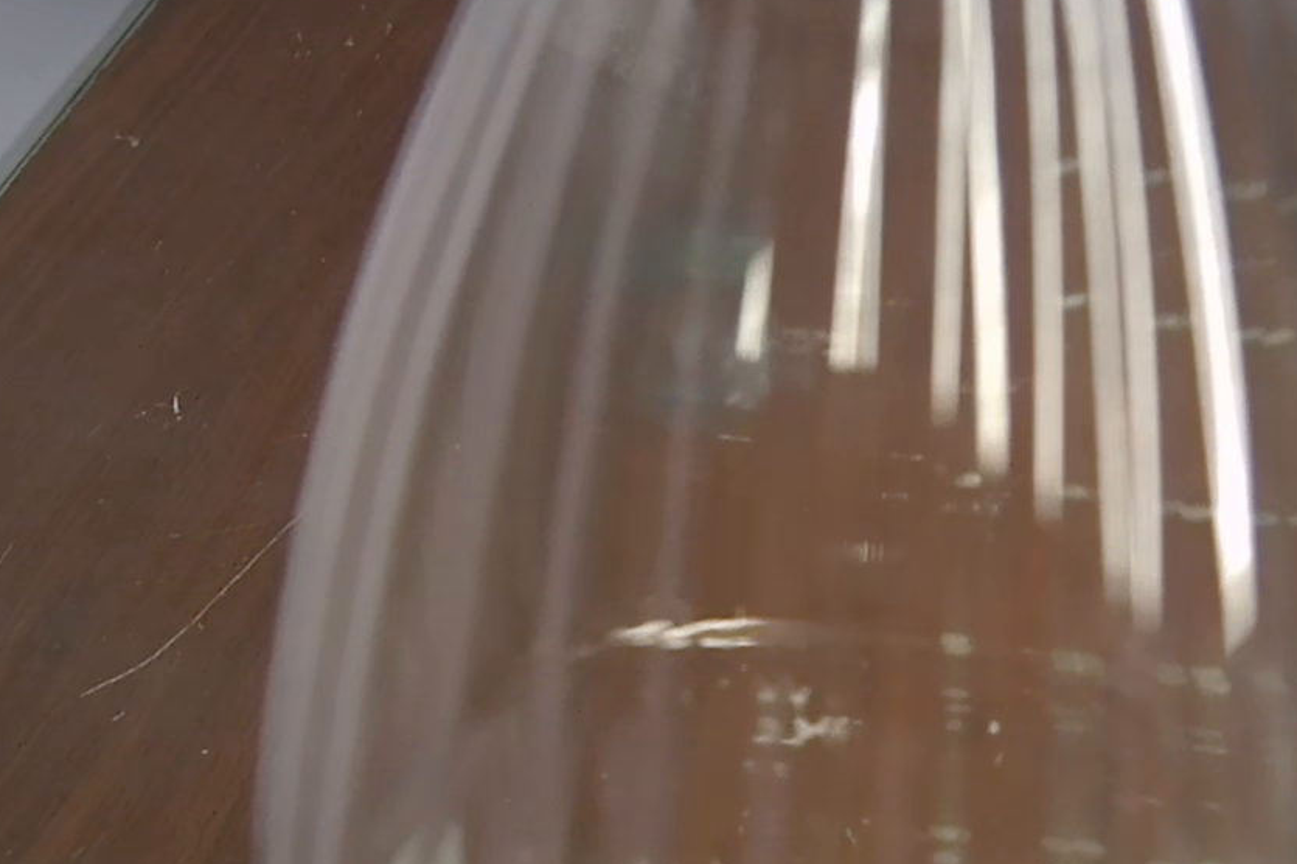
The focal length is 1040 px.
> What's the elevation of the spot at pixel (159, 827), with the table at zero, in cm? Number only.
0.0
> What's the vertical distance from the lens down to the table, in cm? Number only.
30.9
